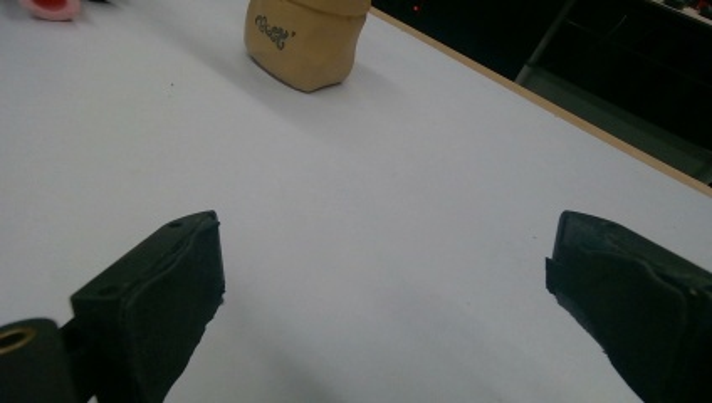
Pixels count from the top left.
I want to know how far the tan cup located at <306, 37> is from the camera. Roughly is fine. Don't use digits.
twenty-four centimetres
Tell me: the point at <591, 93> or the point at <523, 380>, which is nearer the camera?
the point at <523, 380>
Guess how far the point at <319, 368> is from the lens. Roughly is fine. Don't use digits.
thirteen centimetres
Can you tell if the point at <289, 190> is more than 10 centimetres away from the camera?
yes
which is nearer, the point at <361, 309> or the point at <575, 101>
the point at <361, 309>
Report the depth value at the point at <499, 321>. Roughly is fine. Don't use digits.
seventeen centimetres
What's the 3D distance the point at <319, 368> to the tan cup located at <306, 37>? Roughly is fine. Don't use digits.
twenty centimetres
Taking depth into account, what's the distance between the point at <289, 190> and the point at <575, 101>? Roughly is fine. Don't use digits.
one hundred sixty-three centimetres
